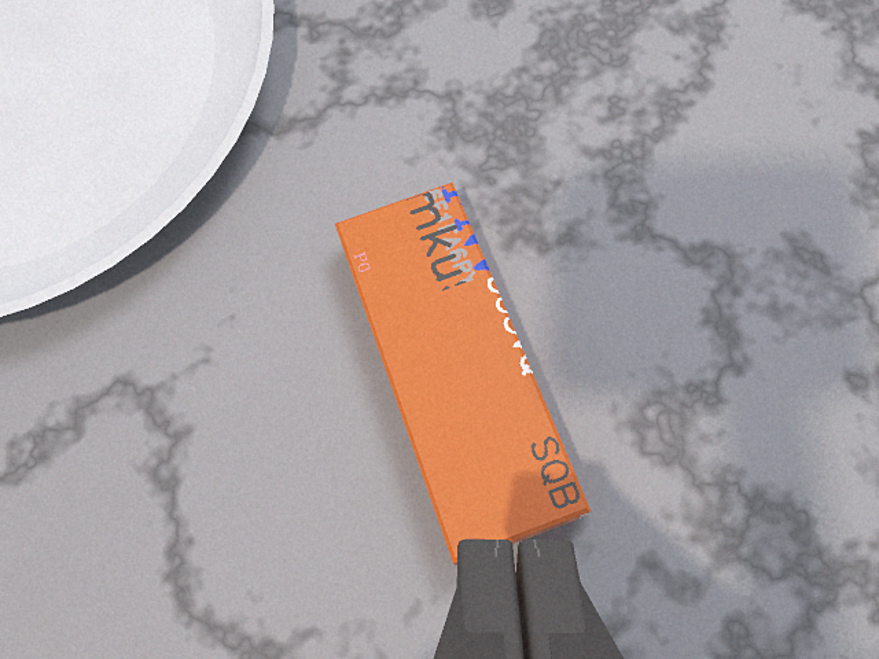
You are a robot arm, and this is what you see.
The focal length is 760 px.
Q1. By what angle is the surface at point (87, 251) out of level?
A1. 31°

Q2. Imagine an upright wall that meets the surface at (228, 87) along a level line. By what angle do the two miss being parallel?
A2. 59°

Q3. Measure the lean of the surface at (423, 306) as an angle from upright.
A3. 90°

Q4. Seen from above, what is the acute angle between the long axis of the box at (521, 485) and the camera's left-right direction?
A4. 70°

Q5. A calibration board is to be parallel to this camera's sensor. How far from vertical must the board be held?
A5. 70°

